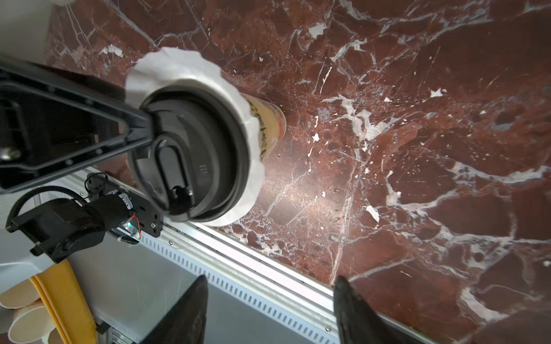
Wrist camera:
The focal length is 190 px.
> What would it take, sideways and vertically, for the arm to point at the paper at x=191, y=64?
4.7 centimetres left, 9.1 centimetres up.
> What would it take, sideways and vertically, for the arm to point at the black lid at x=194, y=155?
4.7 centimetres left, 4.4 centimetres up.
> please estimate depth for the paper at x=191, y=64
Approx. 11.4 centimetres.
> 7 centimetres forward along the gripper axis — would that still leave it short of the black lid at x=194, y=155?
No.
